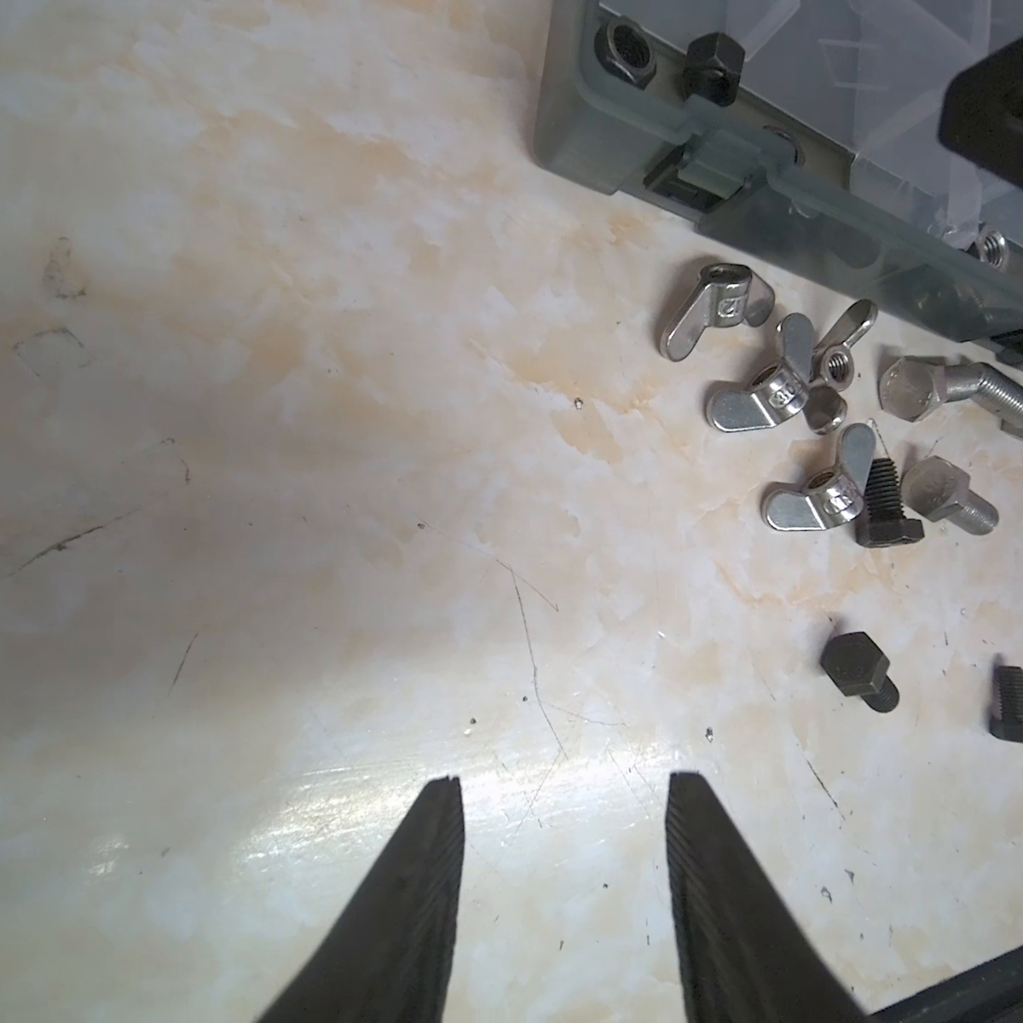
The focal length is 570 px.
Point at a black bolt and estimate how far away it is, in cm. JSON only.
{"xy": [883, 527], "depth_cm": 23.3}
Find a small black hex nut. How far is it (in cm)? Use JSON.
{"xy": [713, 72], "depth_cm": 20.0}
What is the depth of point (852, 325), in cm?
22.4
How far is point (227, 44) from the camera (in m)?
0.155
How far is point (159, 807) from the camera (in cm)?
14.4
